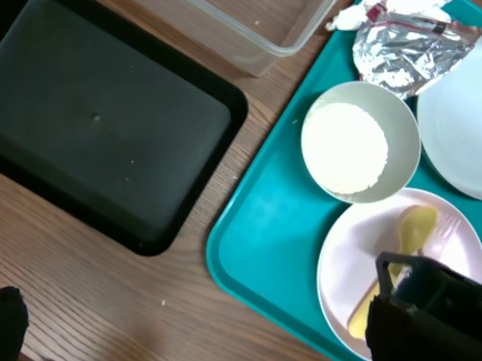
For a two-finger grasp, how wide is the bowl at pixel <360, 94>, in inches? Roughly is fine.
4 inches

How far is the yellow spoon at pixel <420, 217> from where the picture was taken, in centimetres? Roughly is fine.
38 centimetres

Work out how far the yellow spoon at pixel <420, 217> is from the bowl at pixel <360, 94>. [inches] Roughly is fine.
6 inches

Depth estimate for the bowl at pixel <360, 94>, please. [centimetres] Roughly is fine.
36 centimetres

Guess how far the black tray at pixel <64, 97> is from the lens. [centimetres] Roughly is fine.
37 centimetres

